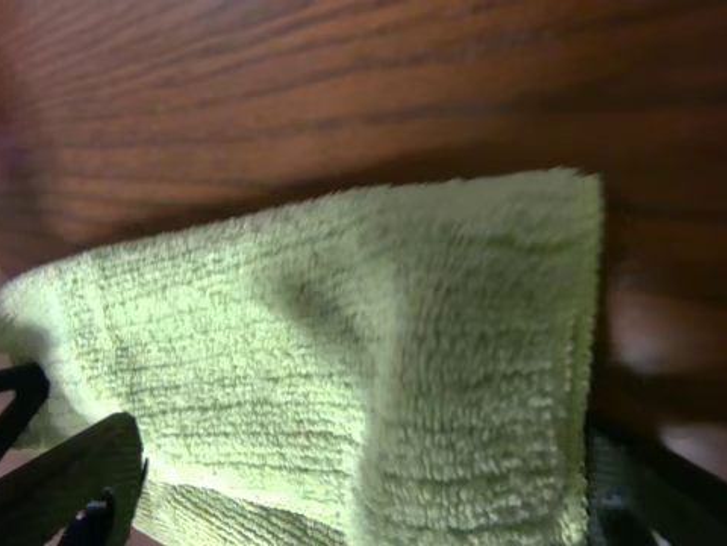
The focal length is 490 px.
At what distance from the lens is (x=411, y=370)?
0.082 metres

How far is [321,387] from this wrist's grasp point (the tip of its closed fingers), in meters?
0.019

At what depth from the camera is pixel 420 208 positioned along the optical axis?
0.089 m

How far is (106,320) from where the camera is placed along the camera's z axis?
0.161 m

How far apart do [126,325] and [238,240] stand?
63 millimetres

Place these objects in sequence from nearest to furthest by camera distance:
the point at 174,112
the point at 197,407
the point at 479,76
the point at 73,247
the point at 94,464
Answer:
the point at 94,464 → the point at 479,76 → the point at 197,407 → the point at 174,112 → the point at 73,247

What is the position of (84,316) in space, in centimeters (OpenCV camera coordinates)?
(-9.8, 1.5, 16.9)

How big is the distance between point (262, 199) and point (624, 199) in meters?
0.094

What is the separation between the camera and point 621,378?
0.093 metres

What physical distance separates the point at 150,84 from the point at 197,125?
0.031 meters

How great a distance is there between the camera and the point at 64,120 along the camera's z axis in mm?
211

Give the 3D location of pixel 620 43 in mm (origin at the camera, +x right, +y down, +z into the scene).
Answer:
(44, -40, 85)

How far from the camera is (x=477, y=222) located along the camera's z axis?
8.4 centimetres

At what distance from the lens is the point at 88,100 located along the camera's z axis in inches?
7.73

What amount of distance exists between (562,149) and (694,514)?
0.062 meters

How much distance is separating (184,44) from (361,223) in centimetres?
10.4

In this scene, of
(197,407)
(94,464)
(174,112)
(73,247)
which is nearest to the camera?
(94,464)

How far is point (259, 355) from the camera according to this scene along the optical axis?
0.398 feet

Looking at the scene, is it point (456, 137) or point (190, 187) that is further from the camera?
point (190, 187)

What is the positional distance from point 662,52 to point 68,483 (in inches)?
4.53

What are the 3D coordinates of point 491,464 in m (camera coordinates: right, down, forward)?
(0.020, 0.030, 0.078)

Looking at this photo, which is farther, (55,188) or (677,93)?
(55,188)

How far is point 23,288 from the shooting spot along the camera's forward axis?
0.708 ft

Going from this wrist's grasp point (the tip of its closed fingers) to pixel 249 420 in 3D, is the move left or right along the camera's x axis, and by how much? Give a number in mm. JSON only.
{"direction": "left", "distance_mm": 27}

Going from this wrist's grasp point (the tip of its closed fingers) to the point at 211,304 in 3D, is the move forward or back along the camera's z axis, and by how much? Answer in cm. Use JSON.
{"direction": "forward", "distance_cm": 3.3}

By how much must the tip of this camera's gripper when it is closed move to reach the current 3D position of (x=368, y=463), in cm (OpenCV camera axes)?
(0.4, -0.2, -1.0)
